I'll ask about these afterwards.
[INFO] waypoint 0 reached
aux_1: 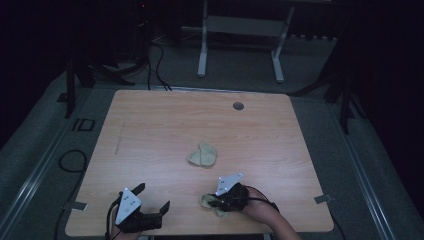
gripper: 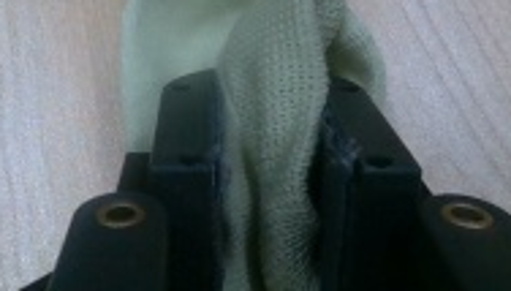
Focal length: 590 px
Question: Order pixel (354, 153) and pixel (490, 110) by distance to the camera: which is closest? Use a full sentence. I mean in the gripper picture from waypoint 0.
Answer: For pixel (354, 153) versus pixel (490, 110), closer to the camera is pixel (354, 153).

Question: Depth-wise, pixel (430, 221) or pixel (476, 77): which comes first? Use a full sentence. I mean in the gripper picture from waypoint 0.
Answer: The nearer to the camera, of pixel (430, 221) and pixel (476, 77), is pixel (430, 221).

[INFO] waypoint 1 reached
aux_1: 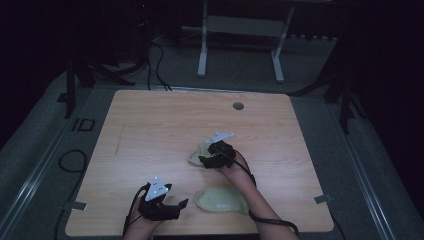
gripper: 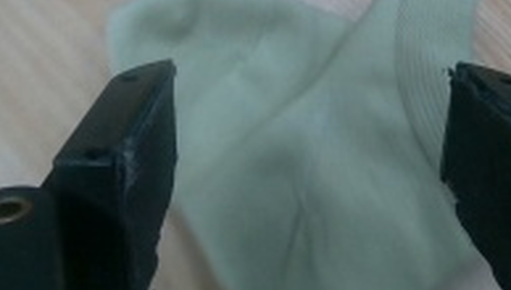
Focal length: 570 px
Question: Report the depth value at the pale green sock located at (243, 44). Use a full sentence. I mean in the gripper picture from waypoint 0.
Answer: From where the picture was taken, the pale green sock located at (243, 44) is about 89 millimetres away.

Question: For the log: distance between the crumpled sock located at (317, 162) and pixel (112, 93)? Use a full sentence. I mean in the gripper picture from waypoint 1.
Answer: A string stretched from the crumpled sock located at (317, 162) to pixel (112, 93) would measure 62 millimetres.

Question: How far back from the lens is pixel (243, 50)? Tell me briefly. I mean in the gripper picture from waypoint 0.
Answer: The depth of pixel (243, 50) is 89 millimetres.

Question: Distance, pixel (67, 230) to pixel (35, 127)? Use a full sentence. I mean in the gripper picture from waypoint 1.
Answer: Measured in 3D, the distance from pixel (67, 230) to pixel (35, 127) is 85 millimetres.

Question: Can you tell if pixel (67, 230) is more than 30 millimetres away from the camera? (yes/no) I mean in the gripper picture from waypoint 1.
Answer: yes

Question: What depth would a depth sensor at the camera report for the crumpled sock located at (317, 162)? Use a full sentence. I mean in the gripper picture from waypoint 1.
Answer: The camera depth at the crumpled sock located at (317, 162) is 138 millimetres.

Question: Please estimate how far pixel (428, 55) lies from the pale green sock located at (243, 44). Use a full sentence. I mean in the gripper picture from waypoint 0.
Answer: Taking depth into account, pixel (428, 55) and the pale green sock located at (243, 44) are 51 millimetres apart.

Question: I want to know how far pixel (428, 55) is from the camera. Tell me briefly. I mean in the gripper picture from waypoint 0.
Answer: From the lens, pixel (428, 55) is about 124 millimetres away.

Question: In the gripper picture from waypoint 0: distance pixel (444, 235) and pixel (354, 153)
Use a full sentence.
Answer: The actual distance between pixel (444, 235) and pixel (354, 153) is close to 13 millimetres.

